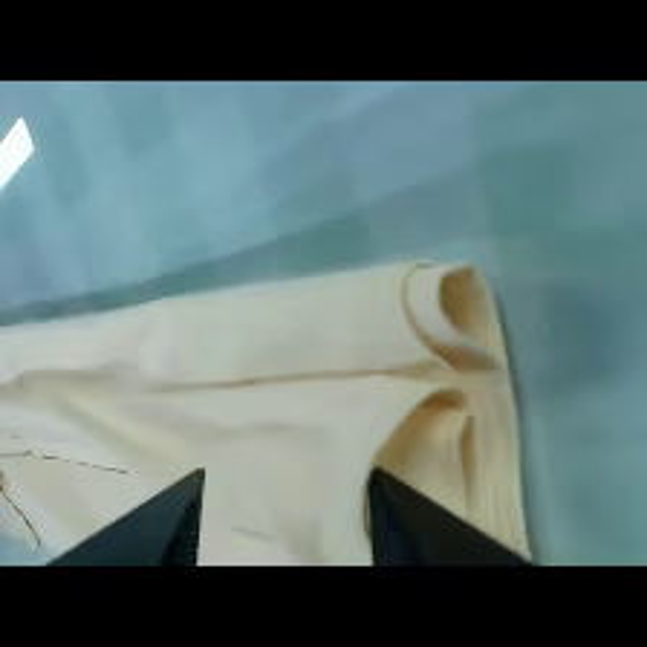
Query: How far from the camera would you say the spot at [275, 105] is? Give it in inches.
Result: about 8.3 in
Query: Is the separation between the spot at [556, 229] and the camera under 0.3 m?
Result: yes
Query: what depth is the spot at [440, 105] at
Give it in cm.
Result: about 17.0 cm
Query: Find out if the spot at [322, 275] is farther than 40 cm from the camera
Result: no
